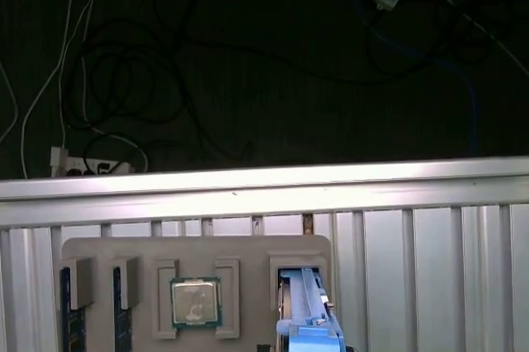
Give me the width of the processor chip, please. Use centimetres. 3.6 cm
